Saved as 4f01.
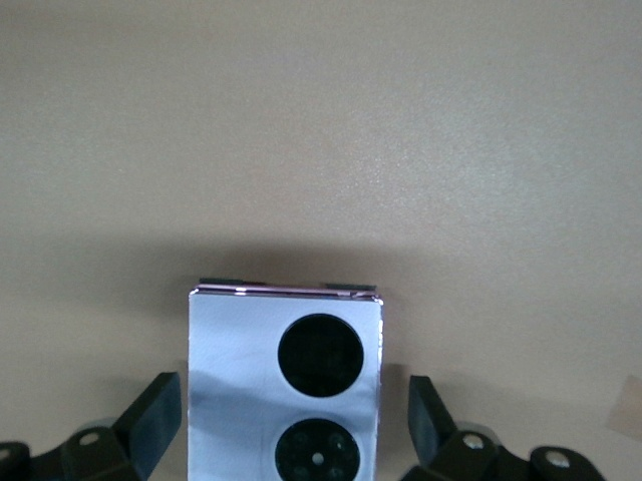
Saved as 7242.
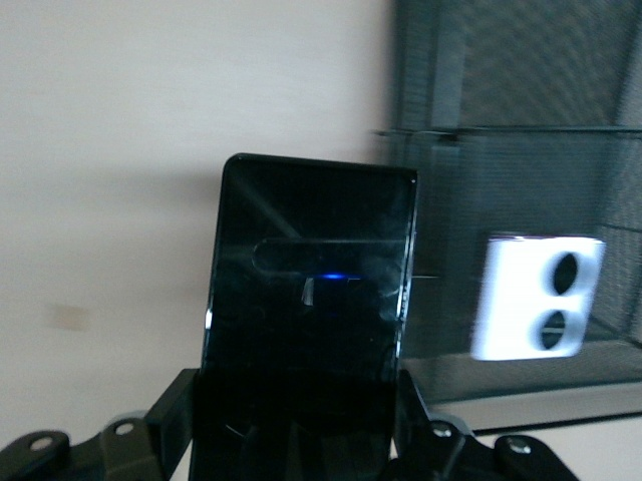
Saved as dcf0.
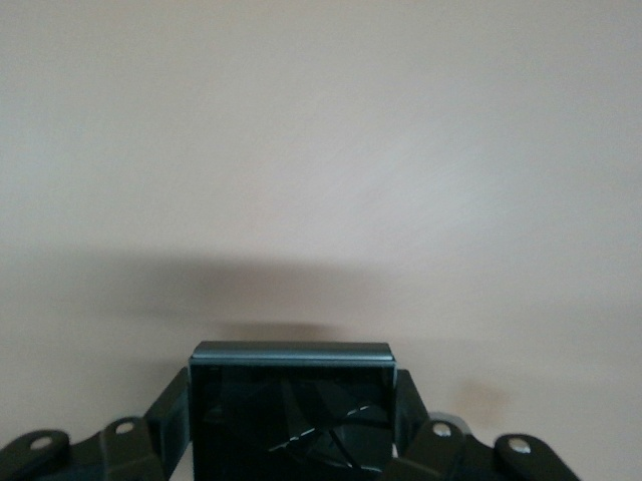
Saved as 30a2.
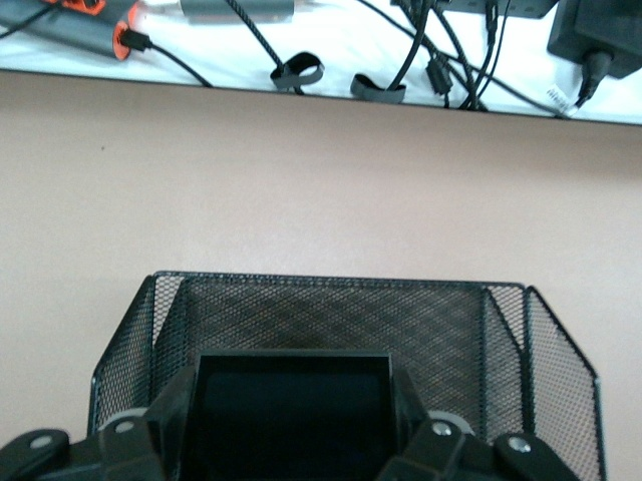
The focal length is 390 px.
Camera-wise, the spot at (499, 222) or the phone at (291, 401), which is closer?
The phone at (291, 401).
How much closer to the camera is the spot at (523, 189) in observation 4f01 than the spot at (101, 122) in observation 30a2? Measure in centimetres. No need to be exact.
16 cm.
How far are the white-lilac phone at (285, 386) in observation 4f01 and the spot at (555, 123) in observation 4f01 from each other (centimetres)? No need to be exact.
15 cm.
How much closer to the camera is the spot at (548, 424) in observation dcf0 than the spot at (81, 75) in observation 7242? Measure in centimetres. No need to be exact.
7 cm.
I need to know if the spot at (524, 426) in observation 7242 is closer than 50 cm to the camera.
Yes.
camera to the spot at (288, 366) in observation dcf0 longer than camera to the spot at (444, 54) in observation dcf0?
No.
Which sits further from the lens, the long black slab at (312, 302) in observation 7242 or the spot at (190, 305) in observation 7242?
The spot at (190, 305) in observation 7242.
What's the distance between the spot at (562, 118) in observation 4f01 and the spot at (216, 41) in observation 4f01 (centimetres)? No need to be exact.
14 cm.
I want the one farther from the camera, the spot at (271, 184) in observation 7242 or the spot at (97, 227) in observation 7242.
The spot at (97, 227) in observation 7242.
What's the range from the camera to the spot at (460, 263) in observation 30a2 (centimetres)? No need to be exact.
33 cm.
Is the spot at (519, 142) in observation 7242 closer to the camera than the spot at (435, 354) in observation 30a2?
No.
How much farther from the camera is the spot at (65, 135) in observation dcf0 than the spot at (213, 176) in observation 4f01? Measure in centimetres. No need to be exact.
6 cm.
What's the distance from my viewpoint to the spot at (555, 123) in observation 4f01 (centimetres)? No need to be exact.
15 cm.
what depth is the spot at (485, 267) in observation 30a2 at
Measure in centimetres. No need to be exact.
33 cm.
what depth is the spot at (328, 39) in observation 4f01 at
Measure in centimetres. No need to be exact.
16 cm.
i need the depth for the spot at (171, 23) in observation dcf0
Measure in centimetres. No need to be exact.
22 cm.
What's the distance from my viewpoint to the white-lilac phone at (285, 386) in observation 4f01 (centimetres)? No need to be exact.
14 cm.
